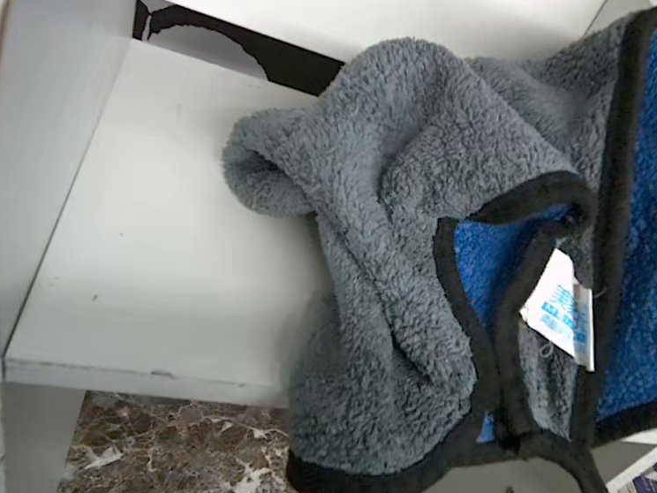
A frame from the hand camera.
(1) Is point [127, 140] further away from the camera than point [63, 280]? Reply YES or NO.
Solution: YES
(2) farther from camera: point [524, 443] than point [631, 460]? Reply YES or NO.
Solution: NO
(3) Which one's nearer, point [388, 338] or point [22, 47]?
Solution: Point [22, 47] is in front.
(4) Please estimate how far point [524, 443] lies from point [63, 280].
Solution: I get 14 cm.
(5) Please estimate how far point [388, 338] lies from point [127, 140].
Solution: approx 11 cm
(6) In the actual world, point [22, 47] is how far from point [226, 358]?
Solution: That's roughly 10 cm.
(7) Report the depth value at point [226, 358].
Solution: Around 19 cm.
